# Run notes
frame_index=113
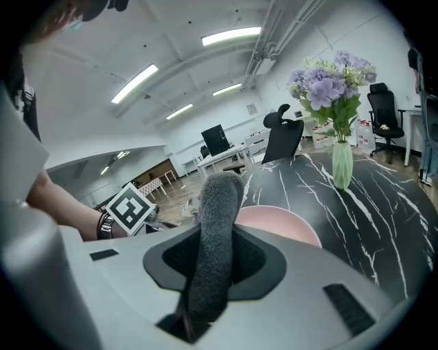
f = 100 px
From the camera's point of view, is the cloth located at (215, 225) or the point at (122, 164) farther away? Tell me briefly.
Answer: The point at (122, 164), I'd say.
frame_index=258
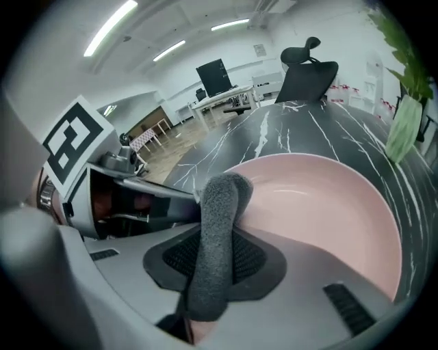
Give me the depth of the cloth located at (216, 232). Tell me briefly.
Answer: 0.3 feet or so.
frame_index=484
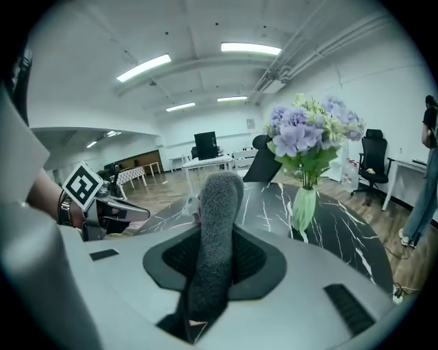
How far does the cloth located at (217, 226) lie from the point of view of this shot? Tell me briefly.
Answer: Depth: 0.3 feet.
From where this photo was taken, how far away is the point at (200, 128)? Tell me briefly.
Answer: The camera is 16.6 feet from the point at (200, 128).
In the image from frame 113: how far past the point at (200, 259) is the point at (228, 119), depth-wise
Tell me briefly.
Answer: Close to 15.9 feet.
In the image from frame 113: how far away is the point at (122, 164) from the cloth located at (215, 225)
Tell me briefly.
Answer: Approximately 23.0 feet.
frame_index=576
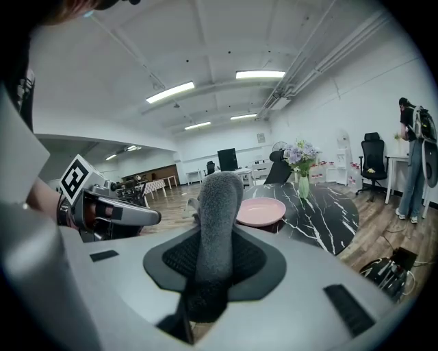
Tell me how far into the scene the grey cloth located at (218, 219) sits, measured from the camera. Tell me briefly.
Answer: About 0.3 feet from the camera.
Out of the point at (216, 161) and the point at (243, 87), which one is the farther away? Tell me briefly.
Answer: It would be the point at (216, 161).
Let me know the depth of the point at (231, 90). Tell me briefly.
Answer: I'd say 9.8 feet.
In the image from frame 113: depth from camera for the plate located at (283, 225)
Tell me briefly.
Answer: Approximately 0.6 feet.
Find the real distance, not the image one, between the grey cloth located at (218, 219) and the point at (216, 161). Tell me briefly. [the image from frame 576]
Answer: ~18.8 feet
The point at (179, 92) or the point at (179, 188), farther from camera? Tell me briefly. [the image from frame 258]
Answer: The point at (179, 92) is further.
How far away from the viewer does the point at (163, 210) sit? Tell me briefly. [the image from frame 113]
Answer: It's roughly 8.3 feet from the lens.
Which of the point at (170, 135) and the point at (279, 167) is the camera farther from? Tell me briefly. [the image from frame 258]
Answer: the point at (170, 135)
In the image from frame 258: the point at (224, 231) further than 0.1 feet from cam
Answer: Yes
